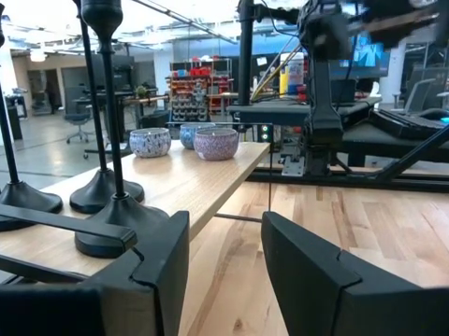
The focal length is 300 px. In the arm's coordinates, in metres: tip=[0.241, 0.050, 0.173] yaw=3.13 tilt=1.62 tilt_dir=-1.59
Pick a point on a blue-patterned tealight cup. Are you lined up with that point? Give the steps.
Blue-patterned tealight cup: pixel (150, 139)
Going straight down, the gripper lands: below the picture
Error right in the picture ≈ -0.088 m
Error up in the picture ≈ 0.365 m
Picture right, in the arm's axes = (cos(yaw), sin(yaw)) = (cos(3.13), sin(3.13)) = (-1.000, 0.012)
Picture up, in the arm's axes = (-sin(yaw), cos(yaw)) = (-0.012, -1.000)
Move = error right × picture right + error up × picture up = -0.088 × (-1.000, 0.012) + 0.365 × (-0.012, -1.000) = (0.084, -0.366) m
Target = tip + move = (0.241, 0.050) + (0.084, -0.366) = (0.325, -0.316) m
Length of the move = √(0.084² + (-0.366)²) = 0.376 m
Lined up (within 0.02 m)? 0.376 ≥ 0.02, so no
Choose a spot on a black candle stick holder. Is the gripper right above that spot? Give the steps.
Black candle stick holder: pixel (89, 199)
Going straight down, the gripper lands: below the picture
Error right in the picture ≈ -0.120 m
Error up in the picture ≈ 0.174 m
Picture right, in the arm's axes = (cos(yaw), sin(yaw)) = (cos(3.13), sin(3.13)) = (-1.000, 0.012)
Picture up, in the arm's axes = (-sin(yaw), cos(yaw)) = (-0.012, -1.000)
Move = error right × picture right + error up × picture up = -0.120 × (-1.000, 0.012) + 0.174 × (-0.012, -1.000) = (0.118, -0.175) m
Target = tip + move = (0.241, 0.050) + (0.118, -0.175) = (0.359, -0.125) m
Length of the move = √(0.118² + (-0.175)²) = 0.211 m
Lined up (within 0.02 m)? 0.211 ≥ 0.02, so no
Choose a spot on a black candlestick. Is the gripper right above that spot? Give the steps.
Black candlestick: pixel (21, 199)
Going straight down, the gripper lands: below the picture
Error right in the picture ≈ -0.177 m
Error up in the picture ≈ 0.158 m
Picture right, in the arm's axes = (cos(yaw), sin(yaw)) = (cos(3.13), sin(3.13)) = (-1.000, 0.012)
Picture up, in the arm's axes = (-sin(yaw), cos(yaw)) = (-0.012, -1.000)
Move = error right × picture right + error up × picture up = -0.177 × (-1.000, 0.012) + 0.158 × (-0.012, -1.000) = (0.175, -0.160) m
Target = tip + move = (0.241, 0.050) + (0.175, -0.160) = (0.416, -0.110) m
Length of the move = √(0.175² + (-0.160)²) = 0.237 m
Lined up (within 0.02 m)? 0.237 ≥ 0.02, so no
